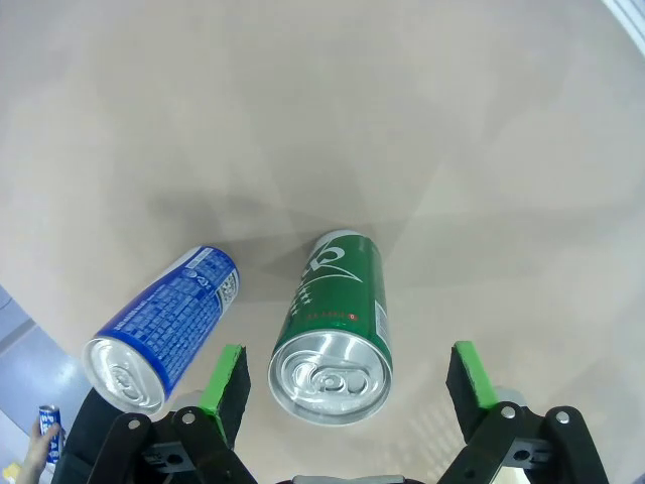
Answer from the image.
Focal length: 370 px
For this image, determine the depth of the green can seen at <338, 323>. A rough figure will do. 14 cm
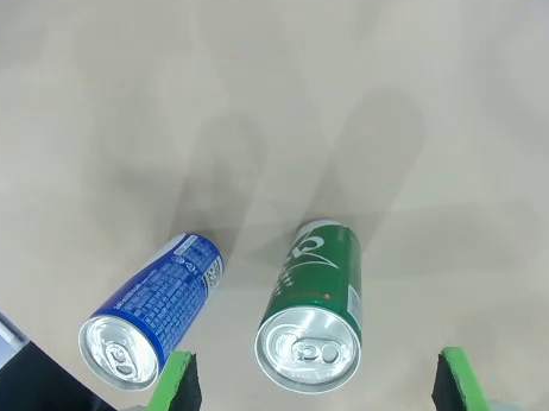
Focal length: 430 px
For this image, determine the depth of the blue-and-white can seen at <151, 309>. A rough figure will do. 23 cm
